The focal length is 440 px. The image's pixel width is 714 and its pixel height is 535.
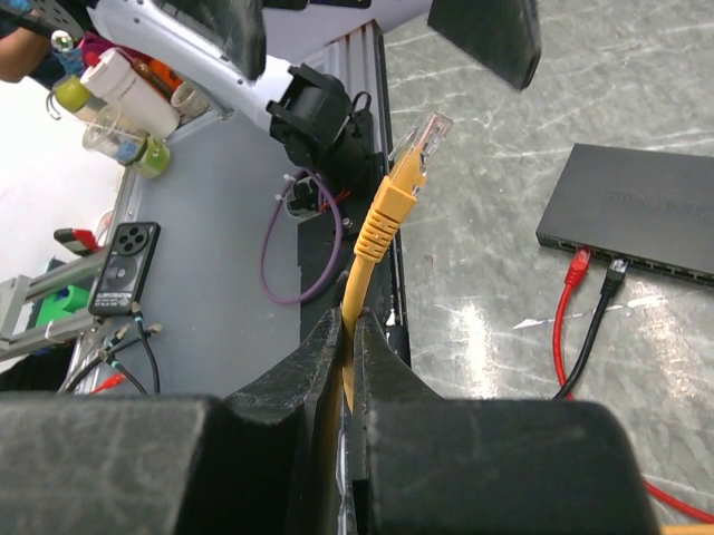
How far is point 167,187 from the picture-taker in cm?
80.0

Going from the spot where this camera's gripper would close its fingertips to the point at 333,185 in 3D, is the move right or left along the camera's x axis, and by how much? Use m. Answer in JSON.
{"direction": "left", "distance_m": 0.035}

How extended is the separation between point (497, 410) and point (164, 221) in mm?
811

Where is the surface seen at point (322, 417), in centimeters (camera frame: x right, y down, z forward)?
(-0.7, 2.5, 7.3)

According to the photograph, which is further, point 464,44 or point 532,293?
point 532,293

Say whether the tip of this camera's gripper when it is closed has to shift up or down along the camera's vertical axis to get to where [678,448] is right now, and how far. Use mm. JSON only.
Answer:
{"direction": "down", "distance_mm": 110}

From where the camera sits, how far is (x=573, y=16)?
509mm

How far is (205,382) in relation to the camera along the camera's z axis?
1.793 ft

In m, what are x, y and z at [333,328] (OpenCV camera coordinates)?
(-0.009, 0.017, 0.121)

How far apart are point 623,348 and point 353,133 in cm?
40.2

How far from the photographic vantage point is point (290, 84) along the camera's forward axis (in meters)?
0.448

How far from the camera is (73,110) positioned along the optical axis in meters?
0.793

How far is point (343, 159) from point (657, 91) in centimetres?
32.6

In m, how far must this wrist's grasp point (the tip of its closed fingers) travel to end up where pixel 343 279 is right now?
0.354

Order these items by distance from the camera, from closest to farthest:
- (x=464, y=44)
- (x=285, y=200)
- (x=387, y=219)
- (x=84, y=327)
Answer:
(x=387, y=219) → (x=464, y=44) → (x=285, y=200) → (x=84, y=327)

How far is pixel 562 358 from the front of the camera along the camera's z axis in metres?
0.363

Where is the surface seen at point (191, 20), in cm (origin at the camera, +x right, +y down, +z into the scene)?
(-5.5, -7.8, 13.8)

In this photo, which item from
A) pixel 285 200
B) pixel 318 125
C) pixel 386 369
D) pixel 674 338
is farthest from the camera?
pixel 285 200

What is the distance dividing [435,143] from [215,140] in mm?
755

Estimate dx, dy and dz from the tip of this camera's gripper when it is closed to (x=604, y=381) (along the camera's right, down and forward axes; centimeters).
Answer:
(19.3, 7.3, 19.2)

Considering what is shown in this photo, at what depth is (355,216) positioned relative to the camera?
0.532 metres

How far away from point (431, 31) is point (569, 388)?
519 millimetres

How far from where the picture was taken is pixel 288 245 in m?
0.576

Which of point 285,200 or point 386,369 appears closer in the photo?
point 386,369

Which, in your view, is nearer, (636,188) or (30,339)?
(636,188)

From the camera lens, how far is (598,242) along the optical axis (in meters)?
0.363

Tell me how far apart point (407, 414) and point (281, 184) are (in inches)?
24.89
